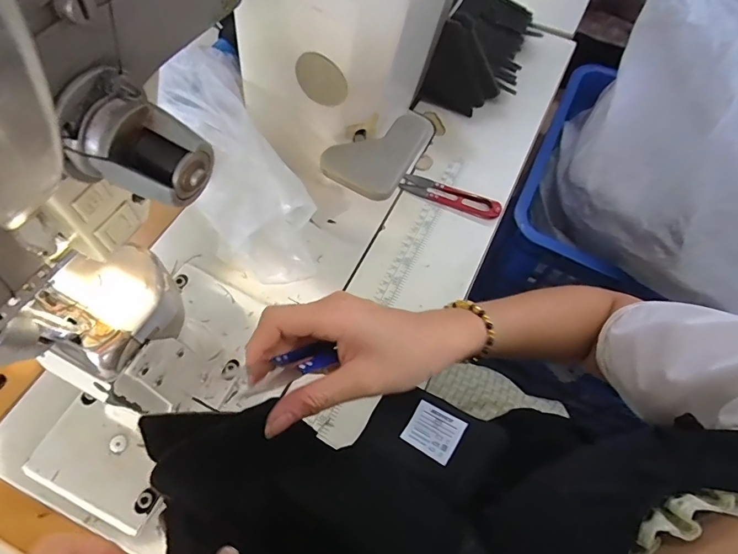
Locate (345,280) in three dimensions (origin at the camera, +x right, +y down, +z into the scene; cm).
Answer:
(-2.4, 0.3, 44.2)

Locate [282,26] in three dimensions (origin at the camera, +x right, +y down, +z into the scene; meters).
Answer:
(-0.065, -0.190, 0.329)

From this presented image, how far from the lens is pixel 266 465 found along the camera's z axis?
263 mm

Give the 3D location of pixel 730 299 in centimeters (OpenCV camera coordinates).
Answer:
(35.7, 2.2, 43.0)

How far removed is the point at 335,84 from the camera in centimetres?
35.2

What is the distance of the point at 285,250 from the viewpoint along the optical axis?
417mm

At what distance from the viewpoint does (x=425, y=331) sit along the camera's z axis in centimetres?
28.2

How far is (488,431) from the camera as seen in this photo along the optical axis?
0.526 m

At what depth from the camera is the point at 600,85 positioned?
717mm

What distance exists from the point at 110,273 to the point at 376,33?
0.782 feet

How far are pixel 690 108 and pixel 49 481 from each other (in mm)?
643

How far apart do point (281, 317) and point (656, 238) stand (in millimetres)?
433

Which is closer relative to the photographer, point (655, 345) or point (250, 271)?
point (655, 345)

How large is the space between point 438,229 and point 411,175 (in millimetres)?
78

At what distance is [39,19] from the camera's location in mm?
85

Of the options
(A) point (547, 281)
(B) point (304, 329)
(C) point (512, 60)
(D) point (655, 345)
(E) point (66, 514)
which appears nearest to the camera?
(B) point (304, 329)

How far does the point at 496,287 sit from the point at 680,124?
346mm

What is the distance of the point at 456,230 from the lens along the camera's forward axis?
46.2cm

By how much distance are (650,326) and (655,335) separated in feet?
0.036

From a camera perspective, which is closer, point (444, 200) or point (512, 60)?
point (444, 200)

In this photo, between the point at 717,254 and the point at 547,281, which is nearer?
the point at 717,254

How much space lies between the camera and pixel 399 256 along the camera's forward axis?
1.470 feet

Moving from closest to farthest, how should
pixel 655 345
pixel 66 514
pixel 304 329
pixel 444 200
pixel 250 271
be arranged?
pixel 304 329, pixel 655 345, pixel 66 514, pixel 250 271, pixel 444 200
